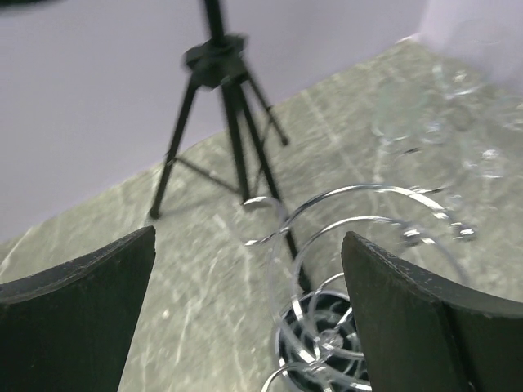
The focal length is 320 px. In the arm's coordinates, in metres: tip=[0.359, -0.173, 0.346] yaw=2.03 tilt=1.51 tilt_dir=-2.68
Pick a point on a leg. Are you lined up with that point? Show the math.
Leg: pixel (191, 87)
Spot straight below the gripper: (273, 358)
Gap right in the picture ≈ -0.071 m
Gap up in the picture ≈ 0.206 m
Picture right, in the arm's axes = (cos(yaw), sin(yaw)) = (cos(2.03), sin(2.03)) = (-0.443, 0.896)
Picture up, in the arm's axes = (-sin(yaw), cos(yaw)) = (-0.896, -0.443)
Move = gap right * picture right + gap up * picture up = -0.071 * (-0.443, 0.896) + 0.206 * (-0.896, -0.443) = (-0.153, -0.155) m
Target = tip + move = (0.359, -0.173) + (-0.153, -0.155) = (0.206, -0.328) m
Length of the move = sqrt((-0.153)^2 + (-0.155)^2) = 0.218 m
Lined up (within 0.02 m)? 0.218 >= 0.02, so no
